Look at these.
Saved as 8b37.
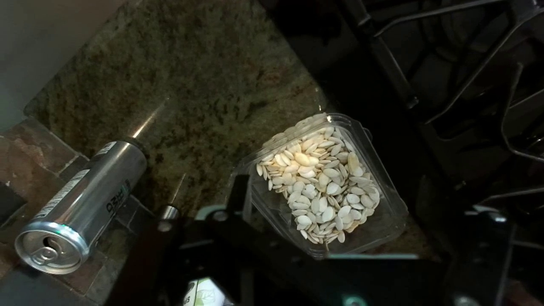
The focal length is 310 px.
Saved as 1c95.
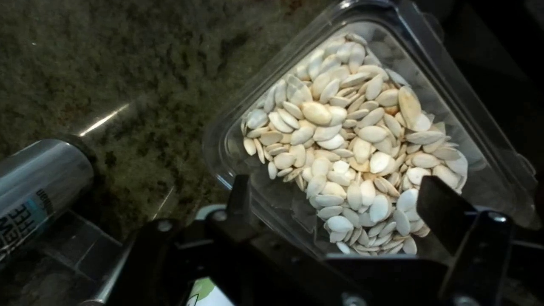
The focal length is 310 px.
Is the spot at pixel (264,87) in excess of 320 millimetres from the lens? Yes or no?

no

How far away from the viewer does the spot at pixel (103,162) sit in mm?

about 277 millimetres

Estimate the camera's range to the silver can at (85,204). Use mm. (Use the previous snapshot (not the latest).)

about 296 millimetres

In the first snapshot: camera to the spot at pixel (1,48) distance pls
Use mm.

about 359 millimetres

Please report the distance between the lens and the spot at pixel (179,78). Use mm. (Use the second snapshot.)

about 240 millimetres

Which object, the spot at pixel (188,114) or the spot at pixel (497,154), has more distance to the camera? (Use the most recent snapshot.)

the spot at pixel (188,114)

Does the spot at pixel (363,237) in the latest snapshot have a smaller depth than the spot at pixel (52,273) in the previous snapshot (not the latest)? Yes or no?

yes

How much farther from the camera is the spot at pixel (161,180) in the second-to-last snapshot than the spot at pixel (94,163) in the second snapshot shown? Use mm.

144 millimetres

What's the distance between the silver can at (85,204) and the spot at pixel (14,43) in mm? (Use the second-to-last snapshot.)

about 223 millimetres

